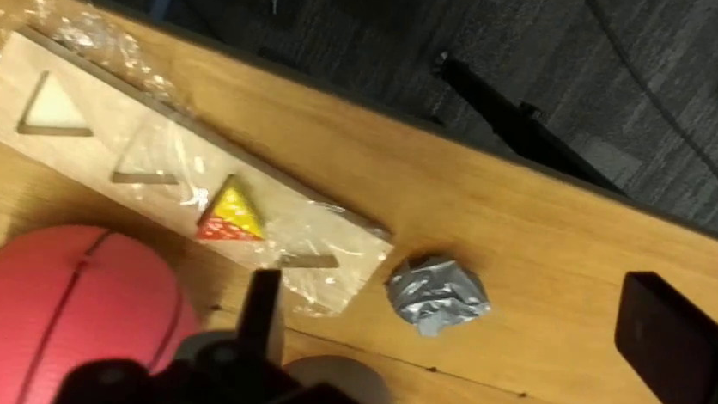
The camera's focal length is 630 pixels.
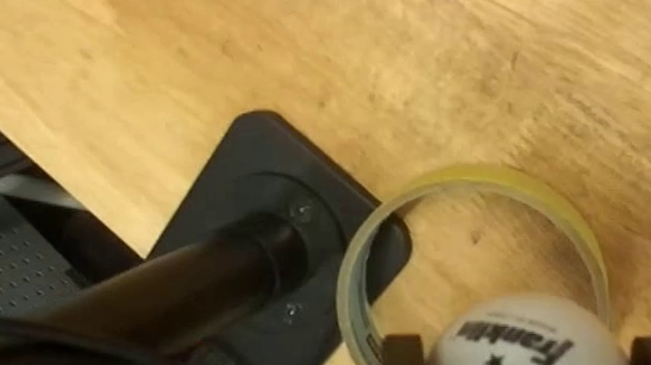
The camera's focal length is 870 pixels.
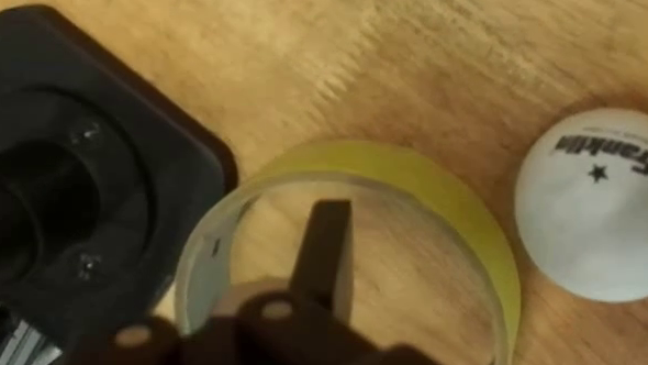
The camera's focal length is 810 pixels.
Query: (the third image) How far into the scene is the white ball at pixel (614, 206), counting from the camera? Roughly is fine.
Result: It's roughly 15 cm from the lens.
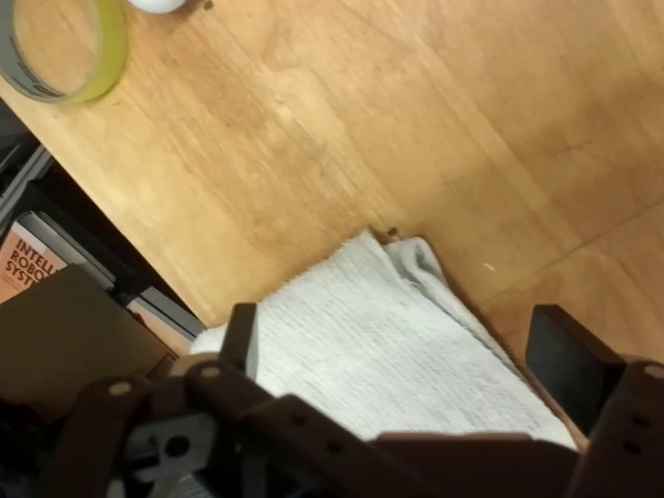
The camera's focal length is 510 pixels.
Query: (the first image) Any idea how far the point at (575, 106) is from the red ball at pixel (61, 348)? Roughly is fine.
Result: It comes to 126 cm.
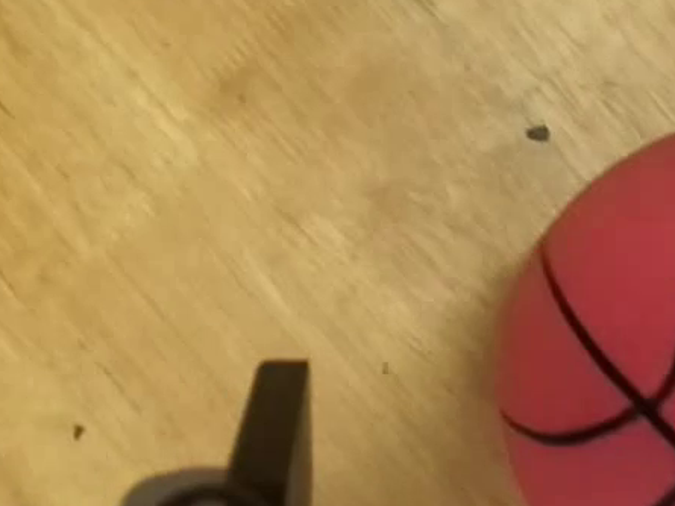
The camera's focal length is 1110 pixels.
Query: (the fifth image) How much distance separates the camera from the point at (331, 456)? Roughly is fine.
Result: 33 cm, roughly.
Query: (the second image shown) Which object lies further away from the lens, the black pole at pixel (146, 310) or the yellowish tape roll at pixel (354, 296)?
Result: The farther one is the yellowish tape roll.
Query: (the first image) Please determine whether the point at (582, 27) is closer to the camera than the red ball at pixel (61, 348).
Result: No
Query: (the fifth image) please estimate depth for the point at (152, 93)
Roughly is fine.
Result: It's 34 cm away.
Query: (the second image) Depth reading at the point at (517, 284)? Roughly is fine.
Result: Maybe 28 cm.
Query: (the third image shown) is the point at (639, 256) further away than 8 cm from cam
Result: Yes
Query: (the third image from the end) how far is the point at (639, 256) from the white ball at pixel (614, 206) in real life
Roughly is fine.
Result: Roughly 1 cm.
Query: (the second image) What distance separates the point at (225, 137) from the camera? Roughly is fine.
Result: Somewhere near 30 cm.
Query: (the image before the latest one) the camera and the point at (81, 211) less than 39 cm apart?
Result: No
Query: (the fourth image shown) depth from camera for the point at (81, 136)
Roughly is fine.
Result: The depth is 32 cm.
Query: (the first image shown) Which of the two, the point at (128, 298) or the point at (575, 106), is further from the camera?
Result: I'd go with the point at (575, 106).
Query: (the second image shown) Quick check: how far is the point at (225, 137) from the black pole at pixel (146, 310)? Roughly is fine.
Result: Estimated: 9 cm.
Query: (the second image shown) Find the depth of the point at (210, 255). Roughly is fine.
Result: I'd estimate 26 cm.
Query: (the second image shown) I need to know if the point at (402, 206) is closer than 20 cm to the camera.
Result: No
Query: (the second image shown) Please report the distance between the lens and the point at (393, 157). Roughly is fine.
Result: Roughly 29 cm from the viewpoint.
